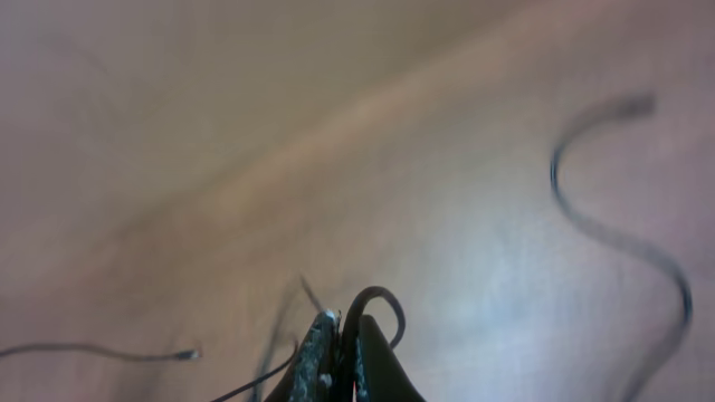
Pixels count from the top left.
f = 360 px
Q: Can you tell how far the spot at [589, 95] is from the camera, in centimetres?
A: 40.2 cm
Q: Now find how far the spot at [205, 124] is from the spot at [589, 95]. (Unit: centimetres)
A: 50.4 cm
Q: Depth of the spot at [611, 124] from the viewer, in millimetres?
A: 384 mm
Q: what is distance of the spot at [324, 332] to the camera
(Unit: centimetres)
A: 7.9 cm
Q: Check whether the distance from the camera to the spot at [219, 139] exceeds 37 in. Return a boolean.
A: false
